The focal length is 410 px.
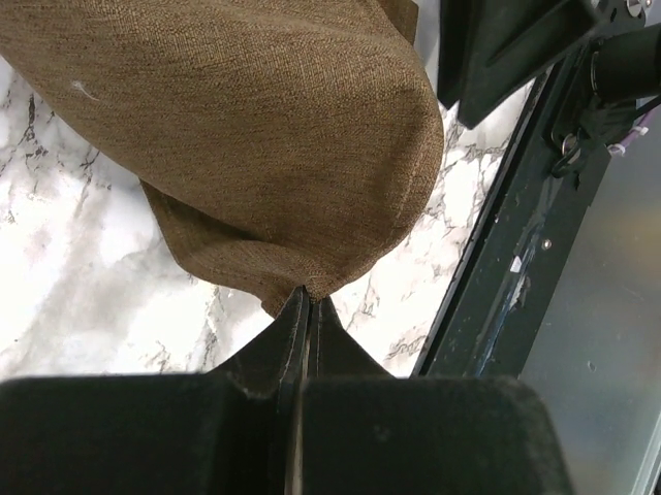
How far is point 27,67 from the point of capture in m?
0.14

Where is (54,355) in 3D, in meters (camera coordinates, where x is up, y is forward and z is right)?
(-0.053, 0.205, -0.143)

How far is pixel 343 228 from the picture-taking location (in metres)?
0.16

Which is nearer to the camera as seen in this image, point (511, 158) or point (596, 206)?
point (511, 158)

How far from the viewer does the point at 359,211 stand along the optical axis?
157mm

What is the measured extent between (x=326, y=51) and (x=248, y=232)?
0.09m

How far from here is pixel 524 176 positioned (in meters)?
0.38

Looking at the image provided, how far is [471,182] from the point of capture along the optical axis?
1.126ft

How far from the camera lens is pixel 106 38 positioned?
0.413 feet

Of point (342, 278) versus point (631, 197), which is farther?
point (631, 197)

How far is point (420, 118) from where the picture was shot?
14.2 cm

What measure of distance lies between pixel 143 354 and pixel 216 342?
0.04 meters

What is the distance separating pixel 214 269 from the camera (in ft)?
0.59

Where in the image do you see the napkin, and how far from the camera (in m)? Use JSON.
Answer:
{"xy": [258, 134], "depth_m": 0.147}

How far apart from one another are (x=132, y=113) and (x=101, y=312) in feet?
0.39

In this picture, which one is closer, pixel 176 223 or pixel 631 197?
pixel 176 223

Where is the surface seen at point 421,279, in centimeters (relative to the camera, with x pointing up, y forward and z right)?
(-2.2, 32.8, 7.2)

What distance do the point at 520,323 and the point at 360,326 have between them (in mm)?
192
